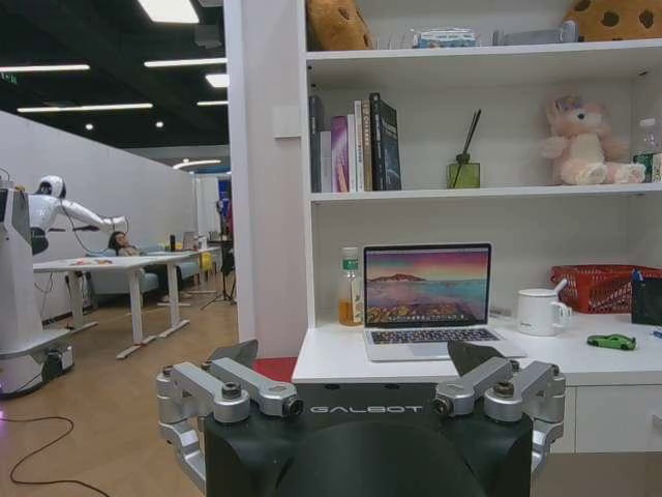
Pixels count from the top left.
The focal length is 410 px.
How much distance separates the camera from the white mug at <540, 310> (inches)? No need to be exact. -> About 36in from the camera.
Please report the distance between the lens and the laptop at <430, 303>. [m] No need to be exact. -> It's 0.97m away.
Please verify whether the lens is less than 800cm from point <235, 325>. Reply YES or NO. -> YES
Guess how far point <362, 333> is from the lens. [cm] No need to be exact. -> 98cm.
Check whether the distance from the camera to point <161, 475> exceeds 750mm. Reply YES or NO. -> YES
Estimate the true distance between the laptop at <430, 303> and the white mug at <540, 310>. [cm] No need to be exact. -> That's roughly 24cm.
